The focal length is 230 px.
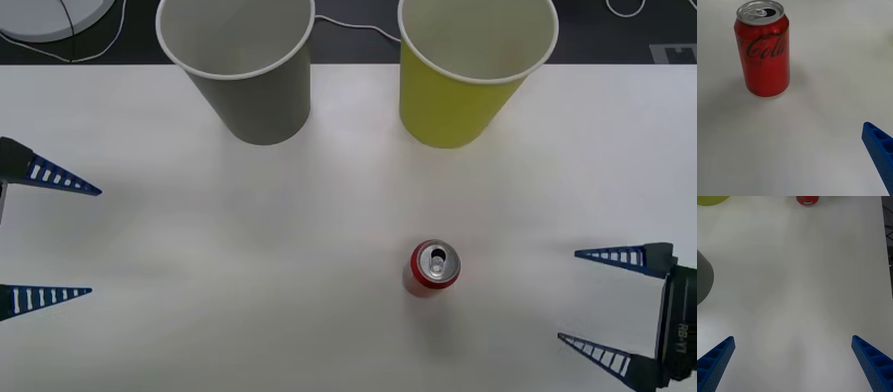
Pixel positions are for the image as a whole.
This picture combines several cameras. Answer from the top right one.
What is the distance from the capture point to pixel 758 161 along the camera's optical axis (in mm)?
266

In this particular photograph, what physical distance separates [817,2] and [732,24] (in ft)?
0.660

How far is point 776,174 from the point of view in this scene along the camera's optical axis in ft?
0.847

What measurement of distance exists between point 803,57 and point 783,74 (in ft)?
0.294

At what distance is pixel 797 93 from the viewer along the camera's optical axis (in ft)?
1.090

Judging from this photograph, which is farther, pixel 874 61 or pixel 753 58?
pixel 874 61

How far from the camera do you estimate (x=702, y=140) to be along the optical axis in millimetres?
279

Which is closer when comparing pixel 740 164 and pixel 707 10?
pixel 740 164

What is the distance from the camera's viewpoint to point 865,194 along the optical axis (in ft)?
0.824

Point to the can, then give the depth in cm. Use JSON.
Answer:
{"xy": [763, 48], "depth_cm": 25.3}

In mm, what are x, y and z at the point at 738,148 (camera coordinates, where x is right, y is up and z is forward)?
(-66, -58, 275)

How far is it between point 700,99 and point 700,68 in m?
0.065

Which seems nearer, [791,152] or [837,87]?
[791,152]

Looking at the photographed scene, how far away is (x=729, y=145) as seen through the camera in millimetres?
277

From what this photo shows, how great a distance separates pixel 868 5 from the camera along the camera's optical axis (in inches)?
19.51

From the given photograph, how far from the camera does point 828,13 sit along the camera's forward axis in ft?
1.555

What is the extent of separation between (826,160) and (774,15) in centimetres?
17.3

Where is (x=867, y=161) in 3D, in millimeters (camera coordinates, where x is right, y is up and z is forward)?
(80, -70, 273)
